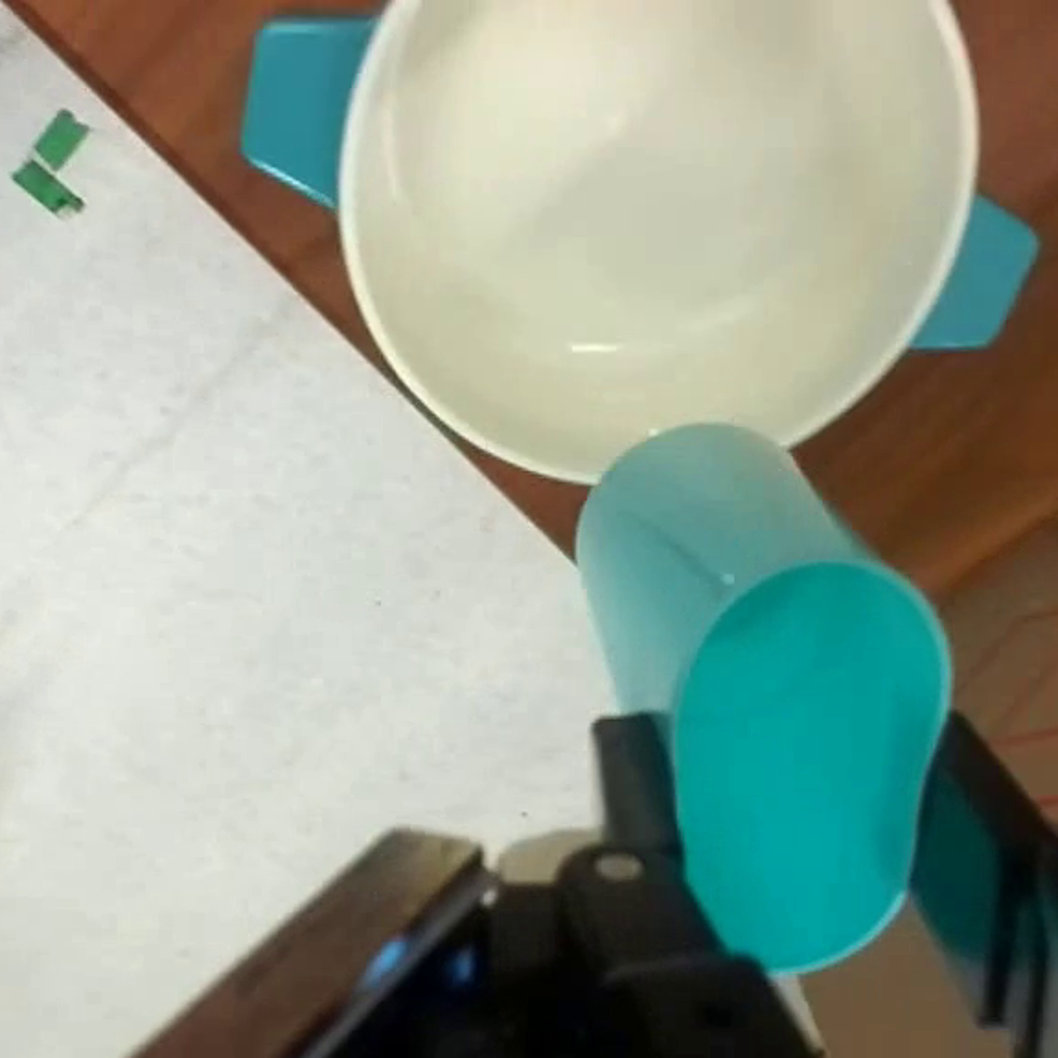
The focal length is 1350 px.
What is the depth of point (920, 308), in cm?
28.0
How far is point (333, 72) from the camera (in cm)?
24.9
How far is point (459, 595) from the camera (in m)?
1.33
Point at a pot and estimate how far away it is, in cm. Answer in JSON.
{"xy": [648, 201], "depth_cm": 32.1}
